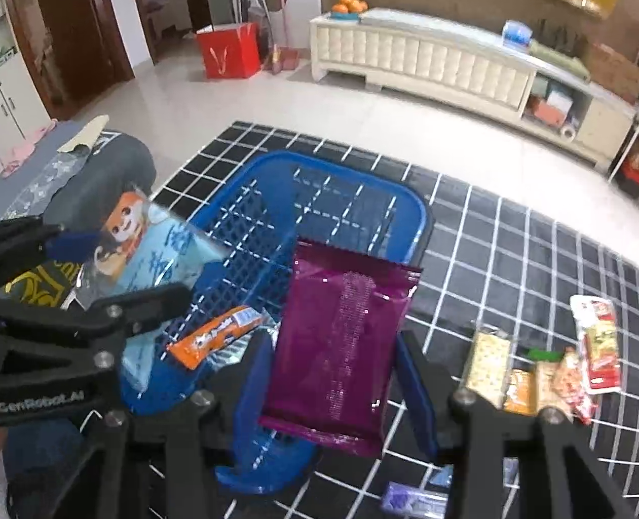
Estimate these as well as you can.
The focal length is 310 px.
(1) Along the viewing direction, how far away is the surface at (x=223, y=109) in mm?
Solution: 1478
(2) Quick one: depth of the surface at (x=482, y=79) in mm?
Solution: 1140
(3) i need the depth for the surface at (x=515, y=254)
(in mm)
Solution: 358
(4) Distance of the surface at (x=188, y=49) from camera < 1100 millimetres?
Solution: no
(5) What is the Euclidean distance between the surface at (x=482, y=79) and the surface at (x=373, y=511) in mm?
Solution: 1596
(6) From the camera, how far is the surface at (x=292, y=308) in mm?
Solution: 122
(7) Is it more than 900 millimetres from the camera to the surface at (x=333, y=150)?
Solution: no
(8) Depth reading at the surface at (x=373, y=511) in mm?
Solution: 213
